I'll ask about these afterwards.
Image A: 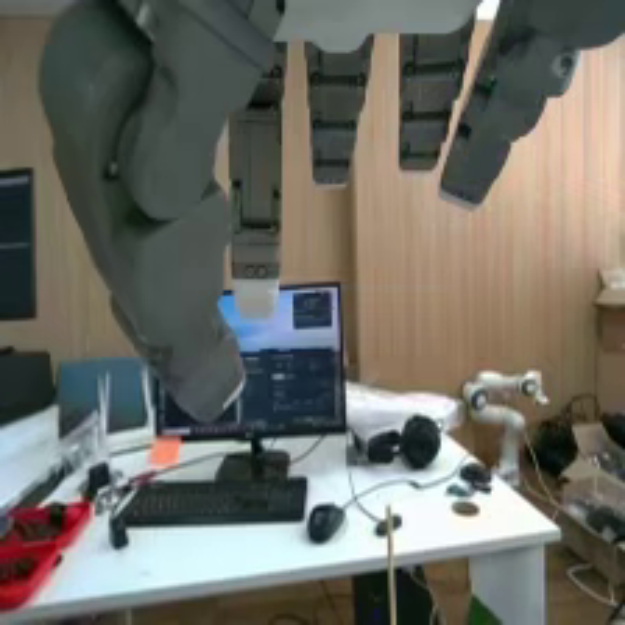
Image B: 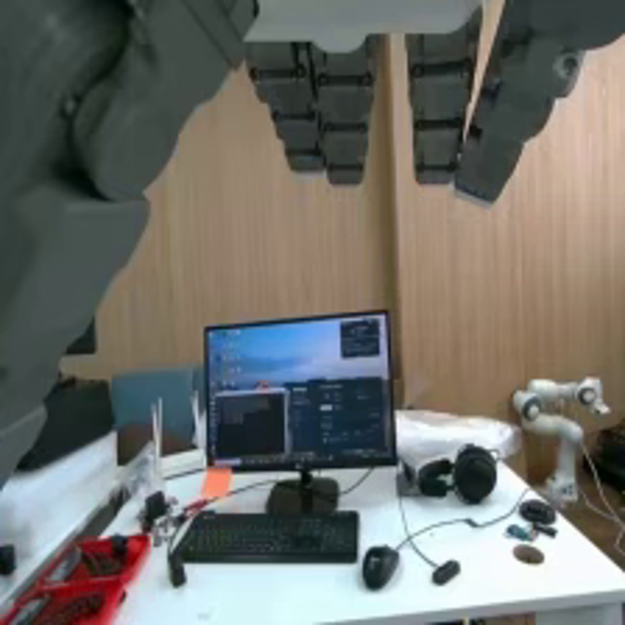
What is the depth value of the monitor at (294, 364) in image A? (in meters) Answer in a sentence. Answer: Its depth is about 1.08 m.
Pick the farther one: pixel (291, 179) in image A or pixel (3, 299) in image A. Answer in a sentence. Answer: Pixel (291, 179) in image A is deeper.
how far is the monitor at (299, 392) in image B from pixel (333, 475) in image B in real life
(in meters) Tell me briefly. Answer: Best guess: 0.27 m.
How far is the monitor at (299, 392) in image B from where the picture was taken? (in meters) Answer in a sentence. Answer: I'd say 1.09 m.
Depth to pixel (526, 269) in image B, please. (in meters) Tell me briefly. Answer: About 2.58 m.
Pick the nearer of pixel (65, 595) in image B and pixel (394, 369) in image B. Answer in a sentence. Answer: The nearer one is pixel (65, 595) in image B.
